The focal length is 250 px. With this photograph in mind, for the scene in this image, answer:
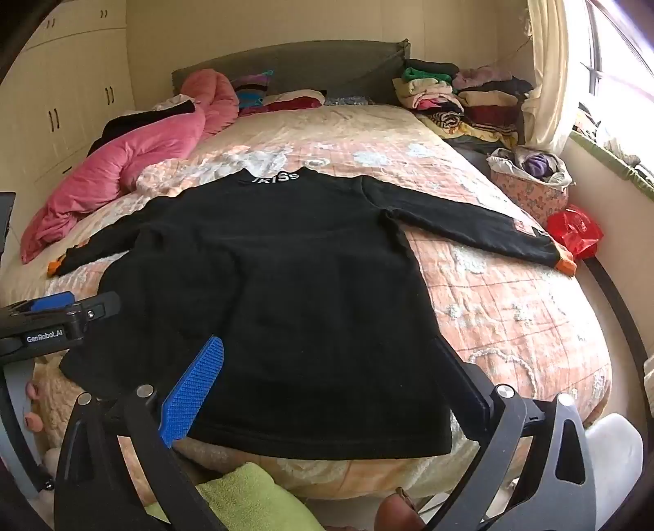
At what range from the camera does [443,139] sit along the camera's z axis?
1.335 metres

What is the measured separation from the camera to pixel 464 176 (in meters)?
0.490

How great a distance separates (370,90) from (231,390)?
7.092 ft

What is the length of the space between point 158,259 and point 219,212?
0.135m

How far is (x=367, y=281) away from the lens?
252 millimetres

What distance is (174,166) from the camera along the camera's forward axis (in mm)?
637

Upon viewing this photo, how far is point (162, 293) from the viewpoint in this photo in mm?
248

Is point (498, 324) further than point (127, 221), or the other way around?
point (127, 221)

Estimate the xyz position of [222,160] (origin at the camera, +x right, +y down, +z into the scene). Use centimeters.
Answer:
(-29.8, -31.3, 63.8)

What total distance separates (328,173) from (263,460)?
50.1cm

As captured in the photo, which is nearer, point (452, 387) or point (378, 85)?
point (452, 387)

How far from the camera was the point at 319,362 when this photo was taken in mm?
198

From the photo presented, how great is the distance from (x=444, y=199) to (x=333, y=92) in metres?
1.823

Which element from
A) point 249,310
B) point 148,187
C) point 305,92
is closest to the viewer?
point 249,310

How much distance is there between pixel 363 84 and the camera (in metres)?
1.608

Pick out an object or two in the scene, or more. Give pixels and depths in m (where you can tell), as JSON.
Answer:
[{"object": "black long-sleeved shirt", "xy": [265, 266], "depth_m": 0.272}, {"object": "red bag", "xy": [574, 231]}, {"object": "green towel", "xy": [253, 498]}, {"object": "laundry basket", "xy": [531, 180], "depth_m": 0.940}, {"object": "headboard", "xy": [327, 65], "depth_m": 1.535}]

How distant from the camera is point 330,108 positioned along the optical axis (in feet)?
4.680

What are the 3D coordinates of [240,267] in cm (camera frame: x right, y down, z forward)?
(-9.6, 0.0, 27.2)
